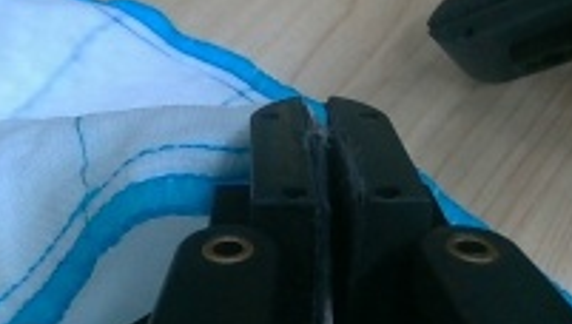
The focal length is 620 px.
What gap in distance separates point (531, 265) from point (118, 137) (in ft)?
0.32

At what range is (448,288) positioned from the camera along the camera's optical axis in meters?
0.07

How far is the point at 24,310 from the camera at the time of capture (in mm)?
138

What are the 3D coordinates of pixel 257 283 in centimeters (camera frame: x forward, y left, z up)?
(6.8, 0.3, -1.3)

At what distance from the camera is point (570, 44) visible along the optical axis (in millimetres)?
150

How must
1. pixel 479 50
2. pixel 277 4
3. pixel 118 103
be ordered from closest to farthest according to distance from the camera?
pixel 479 50 → pixel 118 103 → pixel 277 4

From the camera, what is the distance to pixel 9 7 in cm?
18.6

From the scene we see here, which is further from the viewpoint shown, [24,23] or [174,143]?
[24,23]

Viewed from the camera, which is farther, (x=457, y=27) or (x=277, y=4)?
(x=277, y=4)

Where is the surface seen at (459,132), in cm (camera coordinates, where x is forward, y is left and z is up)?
(18.4, -5.1, 0.9)

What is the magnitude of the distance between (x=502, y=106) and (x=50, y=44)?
0.14 meters

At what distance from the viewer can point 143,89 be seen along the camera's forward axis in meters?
0.18

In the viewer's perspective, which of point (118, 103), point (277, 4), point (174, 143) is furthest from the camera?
point (277, 4)

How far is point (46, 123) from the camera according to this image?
0.16 meters

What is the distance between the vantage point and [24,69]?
0.586 feet

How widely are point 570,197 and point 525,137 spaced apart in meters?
0.02

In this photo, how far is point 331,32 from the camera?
0.653 ft

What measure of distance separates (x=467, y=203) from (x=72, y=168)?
0.346 feet

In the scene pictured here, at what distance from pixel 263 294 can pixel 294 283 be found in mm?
17

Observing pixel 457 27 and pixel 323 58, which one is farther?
pixel 323 58

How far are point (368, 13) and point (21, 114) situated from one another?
114mm

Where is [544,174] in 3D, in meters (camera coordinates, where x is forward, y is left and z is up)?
(0.179, -0.073, -0.003)

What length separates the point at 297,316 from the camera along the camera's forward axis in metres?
0.08
